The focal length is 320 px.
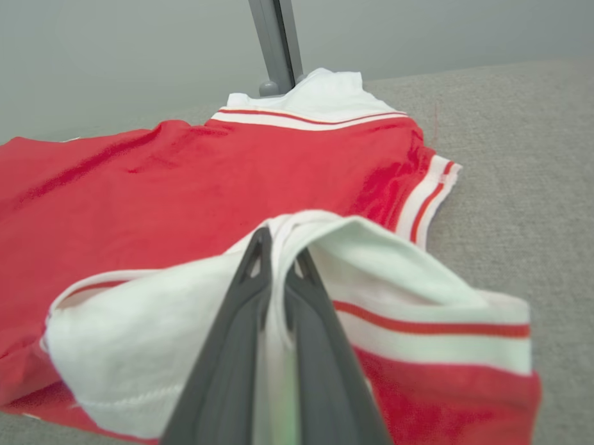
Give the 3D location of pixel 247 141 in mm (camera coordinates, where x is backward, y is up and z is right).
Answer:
(-236, 62, -38)

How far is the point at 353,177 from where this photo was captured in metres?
0.177

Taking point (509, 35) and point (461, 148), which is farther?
point (509, 35)

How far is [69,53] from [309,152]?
0.625 meters

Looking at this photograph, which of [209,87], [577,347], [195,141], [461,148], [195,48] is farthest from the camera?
[209,87]

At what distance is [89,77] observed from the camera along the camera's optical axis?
593 mm

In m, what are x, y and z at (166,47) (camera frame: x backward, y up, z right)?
(-0.536, 0.313, -0.231)

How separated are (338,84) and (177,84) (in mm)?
436

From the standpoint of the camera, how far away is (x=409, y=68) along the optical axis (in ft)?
1.741

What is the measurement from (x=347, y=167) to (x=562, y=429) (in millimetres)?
146

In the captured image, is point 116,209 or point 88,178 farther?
point 88,178

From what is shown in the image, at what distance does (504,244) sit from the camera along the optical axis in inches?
6.15

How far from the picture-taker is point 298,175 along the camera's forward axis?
0.654 feet

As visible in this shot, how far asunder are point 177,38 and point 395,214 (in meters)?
0.541

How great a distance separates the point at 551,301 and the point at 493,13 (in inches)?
19.50

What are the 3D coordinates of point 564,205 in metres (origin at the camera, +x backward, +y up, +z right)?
(-0.165, 0.009, 0.138)

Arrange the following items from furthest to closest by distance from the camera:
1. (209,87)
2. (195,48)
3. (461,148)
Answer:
(209,87) → (195,48) → (461,148)

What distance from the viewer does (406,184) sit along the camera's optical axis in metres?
0.175

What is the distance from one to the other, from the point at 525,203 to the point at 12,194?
0.368m

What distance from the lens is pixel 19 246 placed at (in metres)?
0.211

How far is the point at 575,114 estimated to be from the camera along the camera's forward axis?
21.0cm

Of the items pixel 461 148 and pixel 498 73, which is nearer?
pixel 461 148

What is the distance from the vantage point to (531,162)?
18.7 centimetres
